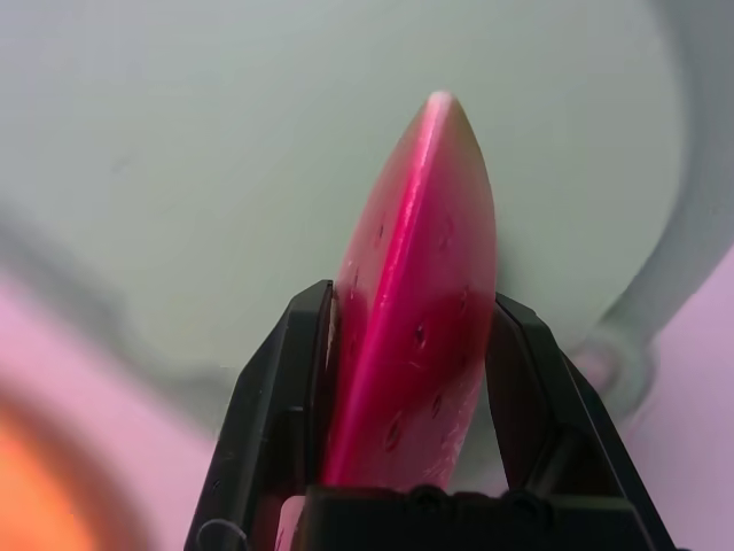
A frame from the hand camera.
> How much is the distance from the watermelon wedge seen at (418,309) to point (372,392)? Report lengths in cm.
1.7
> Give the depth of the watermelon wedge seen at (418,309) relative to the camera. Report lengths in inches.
3.3
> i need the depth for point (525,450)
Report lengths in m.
0.089
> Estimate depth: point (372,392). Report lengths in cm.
8.2
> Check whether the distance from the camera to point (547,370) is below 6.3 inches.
yes
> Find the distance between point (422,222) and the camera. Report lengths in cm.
8.0
